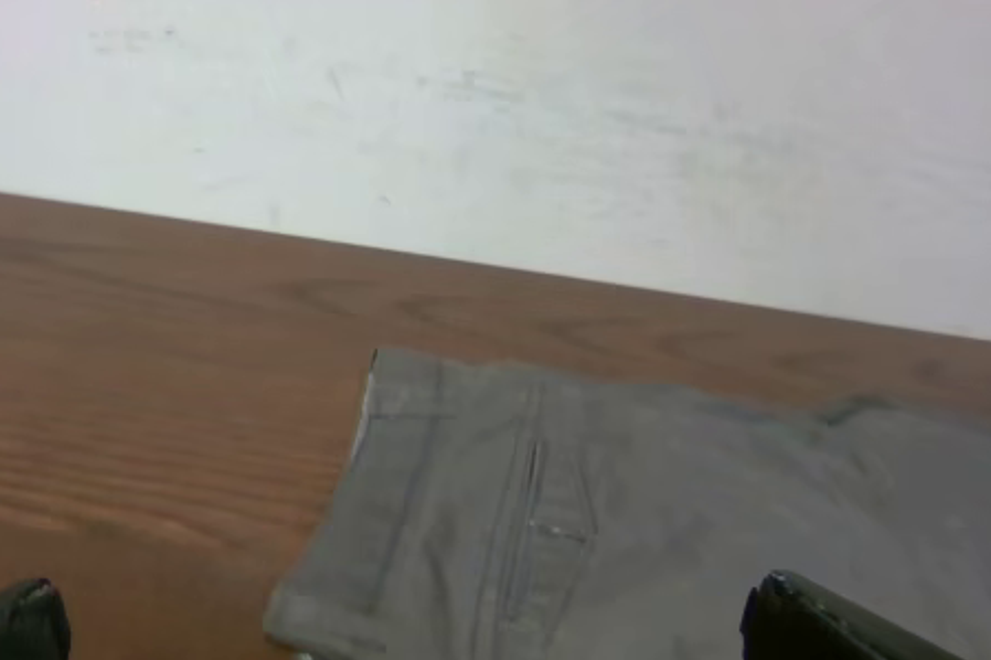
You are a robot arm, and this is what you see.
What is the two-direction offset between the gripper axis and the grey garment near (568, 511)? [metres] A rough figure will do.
Right 0.08m / down 0.16m.
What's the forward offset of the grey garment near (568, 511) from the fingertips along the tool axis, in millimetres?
226mm.
